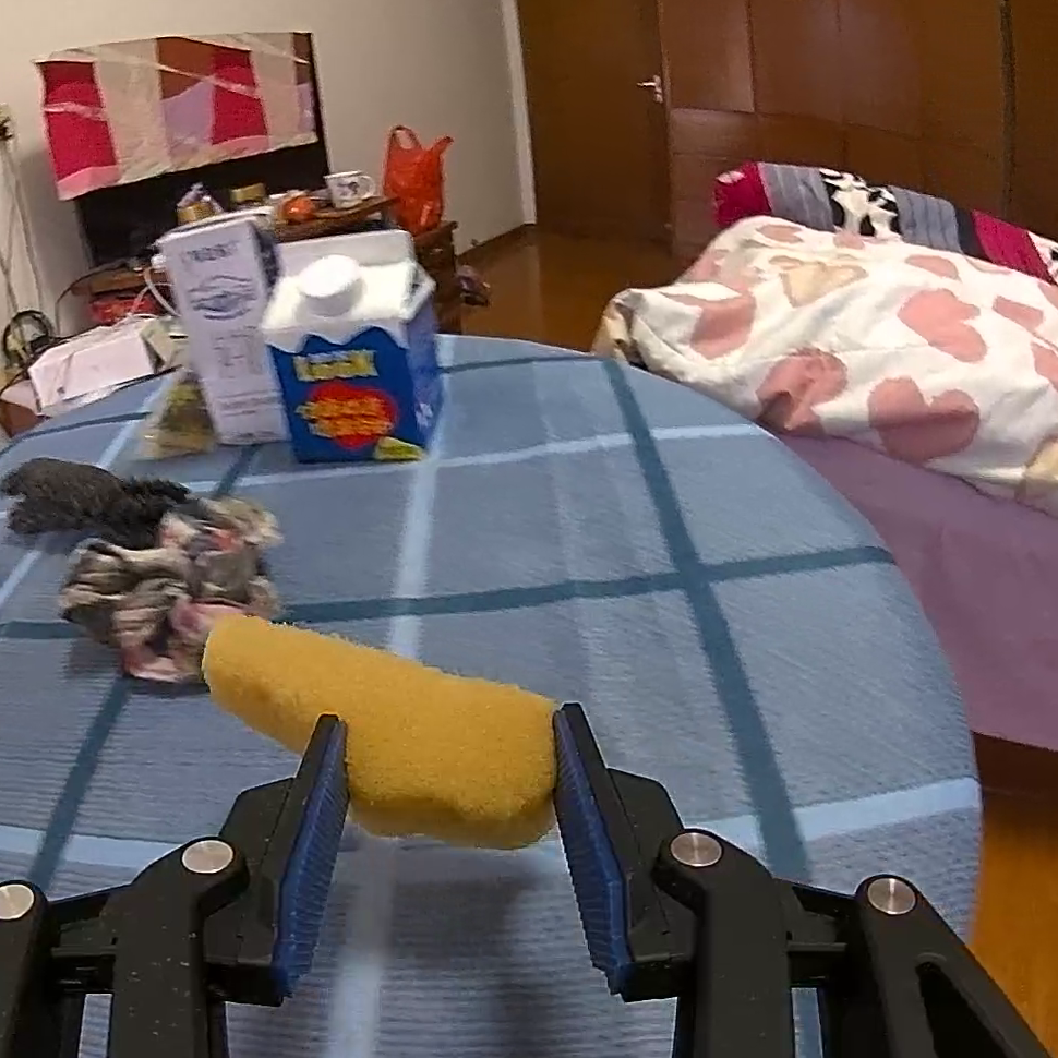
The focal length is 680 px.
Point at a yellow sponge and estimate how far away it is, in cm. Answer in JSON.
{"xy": [447, 758], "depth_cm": 11.3}
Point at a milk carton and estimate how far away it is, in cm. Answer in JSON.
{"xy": [217, 261], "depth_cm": 31.0}
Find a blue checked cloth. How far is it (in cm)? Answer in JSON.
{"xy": [599, 537], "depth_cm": 26.1}
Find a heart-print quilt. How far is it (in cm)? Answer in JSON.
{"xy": [986, 374], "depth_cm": 47.1}
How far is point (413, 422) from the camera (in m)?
0.330
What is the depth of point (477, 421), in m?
0.357
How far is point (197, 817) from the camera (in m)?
0.182
